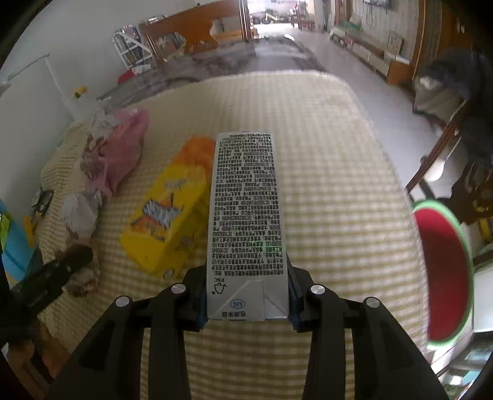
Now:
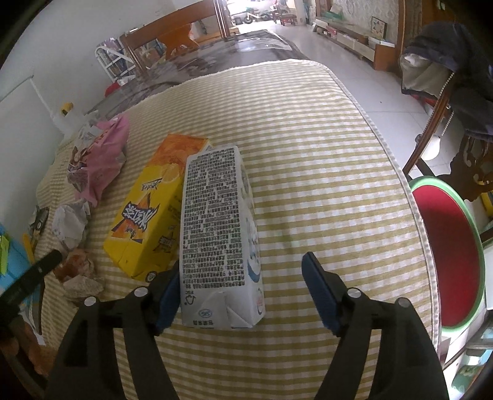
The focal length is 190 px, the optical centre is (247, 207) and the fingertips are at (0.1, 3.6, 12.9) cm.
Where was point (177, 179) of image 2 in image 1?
[203, 183]
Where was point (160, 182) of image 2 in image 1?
[185, 183]
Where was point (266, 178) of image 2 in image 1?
[284, 190]
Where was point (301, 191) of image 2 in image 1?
[316, 205]
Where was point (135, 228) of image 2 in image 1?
[156, 225]
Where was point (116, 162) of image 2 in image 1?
[133, 155]
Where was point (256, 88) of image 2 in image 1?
[278, 98]
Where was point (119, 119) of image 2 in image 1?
[139, 111]
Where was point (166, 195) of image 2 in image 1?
[192, 197]
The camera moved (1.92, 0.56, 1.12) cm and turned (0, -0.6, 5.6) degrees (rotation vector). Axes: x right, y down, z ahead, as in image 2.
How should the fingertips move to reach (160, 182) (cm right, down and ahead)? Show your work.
Same point in image 1: (185, 183)
Lens distortion: too large to triangulate
Depth by eye ≈ 14.7 cm
Right of the camera ≈ -7.2 cm
Down from the camera ≈ -2.1 cm
From the fingertips = (right, down, depth) - fingertips = (-7.2, -2.1, 14.7) - (0.1, 3.6, 12.9) = (-7.3, -5.7, 1.8) cm
If I closed now, would that point be between the fingertips? no
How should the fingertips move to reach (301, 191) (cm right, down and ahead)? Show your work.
Same point in image 1: (316, 205)
Lens distortion: too large to triangulate
Depth by eye ≈ 15.2 cm
Right of the camera = (x - centre x) × depth / focal length = (301 - 247) × 15.2 / 190 = 4.3 cm
Down from the camera = (y - centre y) × depth / focal length = (191 - 207) × 15.2 / 190 = -1.3 cm
From the fingertips = (right, down, depth) - fingertips = (4.3, -1.3, 15.2) - (0.1, 3.6, 12.9) = (4.2, -4.9, 2.3) cm
If I closed now, would that point be between the fingertips? no
